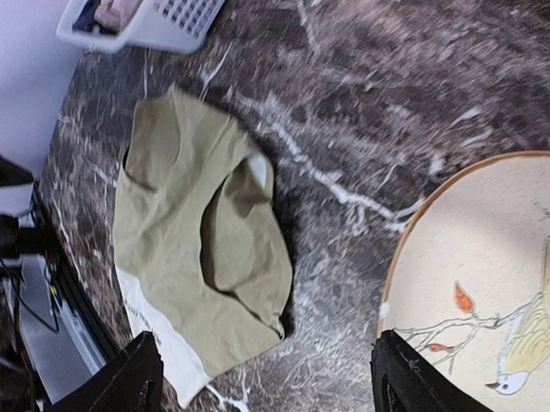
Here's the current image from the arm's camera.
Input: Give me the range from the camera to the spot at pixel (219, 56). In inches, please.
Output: 11.6 inches
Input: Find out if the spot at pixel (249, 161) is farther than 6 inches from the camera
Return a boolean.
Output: true
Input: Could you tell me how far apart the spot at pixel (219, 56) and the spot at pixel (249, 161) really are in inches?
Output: 5.2 inches
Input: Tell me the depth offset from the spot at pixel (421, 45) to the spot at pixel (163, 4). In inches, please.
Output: 1.3 inches
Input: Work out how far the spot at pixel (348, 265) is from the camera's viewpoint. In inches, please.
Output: 8.4 inches
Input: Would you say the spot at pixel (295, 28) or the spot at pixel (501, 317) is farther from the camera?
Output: the spot at pixel (295, 28)
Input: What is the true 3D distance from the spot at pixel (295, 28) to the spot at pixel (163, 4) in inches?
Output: 4.9 inches
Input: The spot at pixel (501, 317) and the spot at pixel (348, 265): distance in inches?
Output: 4.5 inches
